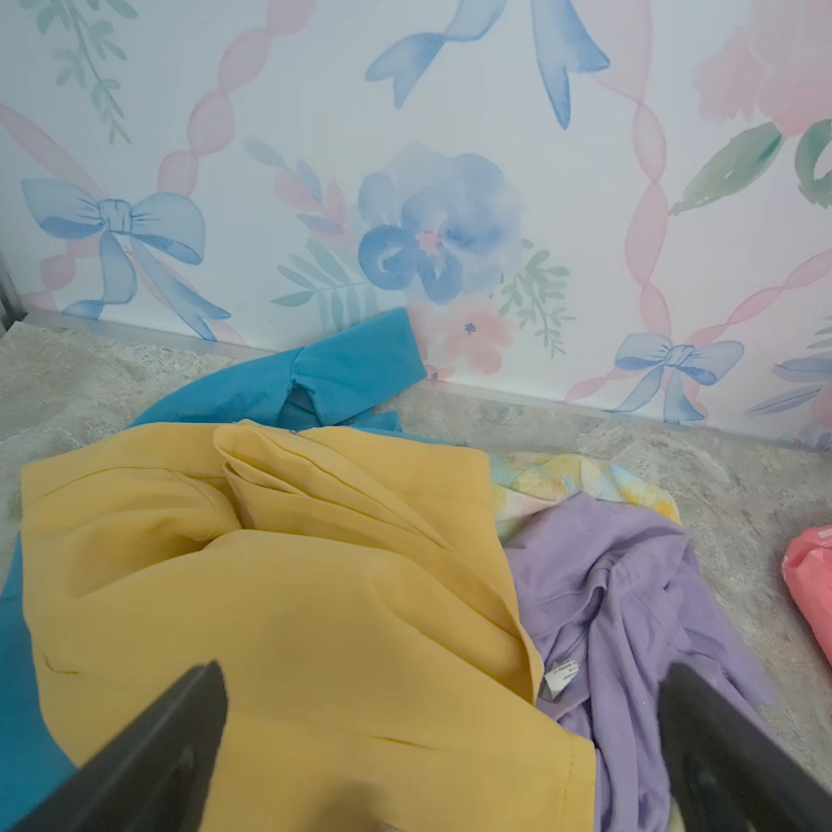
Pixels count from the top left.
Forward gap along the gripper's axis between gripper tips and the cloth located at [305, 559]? Approximately 4.3 in.
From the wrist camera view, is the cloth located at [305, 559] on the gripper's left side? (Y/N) Y.
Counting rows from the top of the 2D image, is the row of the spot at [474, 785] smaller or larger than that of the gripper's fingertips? Larger.
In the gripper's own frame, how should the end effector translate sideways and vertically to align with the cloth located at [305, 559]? Left: 2.4 in; down: 2.7 in.
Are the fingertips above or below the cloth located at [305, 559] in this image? Below.
